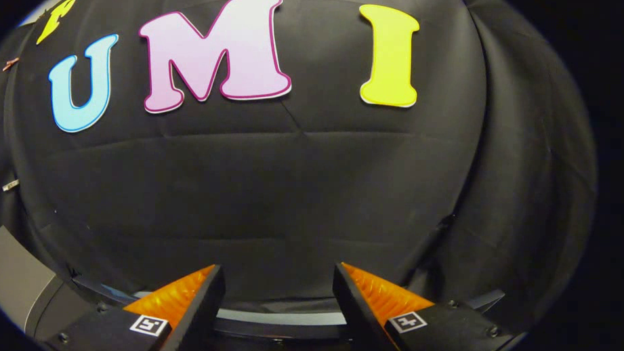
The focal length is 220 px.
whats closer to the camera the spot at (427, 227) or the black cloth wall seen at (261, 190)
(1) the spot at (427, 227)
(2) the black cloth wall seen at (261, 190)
2
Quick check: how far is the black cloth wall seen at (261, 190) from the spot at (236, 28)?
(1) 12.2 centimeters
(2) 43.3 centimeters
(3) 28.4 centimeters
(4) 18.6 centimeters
2
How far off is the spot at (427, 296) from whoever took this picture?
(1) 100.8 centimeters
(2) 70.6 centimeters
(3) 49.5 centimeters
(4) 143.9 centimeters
2
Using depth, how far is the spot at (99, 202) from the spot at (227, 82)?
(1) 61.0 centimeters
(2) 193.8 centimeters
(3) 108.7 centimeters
1
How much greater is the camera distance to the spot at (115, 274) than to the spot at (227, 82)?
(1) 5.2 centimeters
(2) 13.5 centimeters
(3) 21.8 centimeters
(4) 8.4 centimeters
3
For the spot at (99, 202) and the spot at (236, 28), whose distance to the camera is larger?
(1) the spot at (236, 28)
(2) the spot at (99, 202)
2
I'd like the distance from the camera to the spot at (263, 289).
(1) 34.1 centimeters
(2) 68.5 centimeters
2
